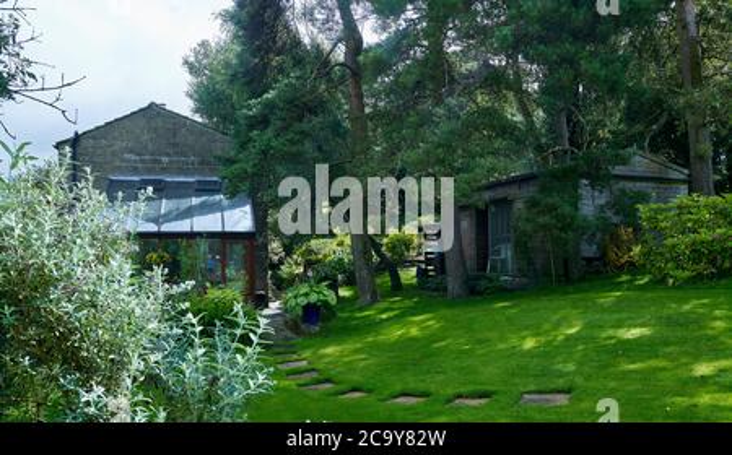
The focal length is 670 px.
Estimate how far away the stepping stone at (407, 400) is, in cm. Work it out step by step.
Edges: (389, 400), (425, 400)
Physical size ≈ 38.2 cm
Size in pixels = 425 - 389 = 36 px
Depth = focal length · physical size / size in pixels = 670 · 38.2 / 36 = 710.9 cm
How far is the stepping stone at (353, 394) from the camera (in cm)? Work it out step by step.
Edges: (339, 395), (367, 395)
Physical size ≈ 32.7 cm
Size in pixels = 367 - 339 = 28 px
Depth = focal length · physical size / size in pixels = 670 · 32.7 / 28 = 782.5 cm
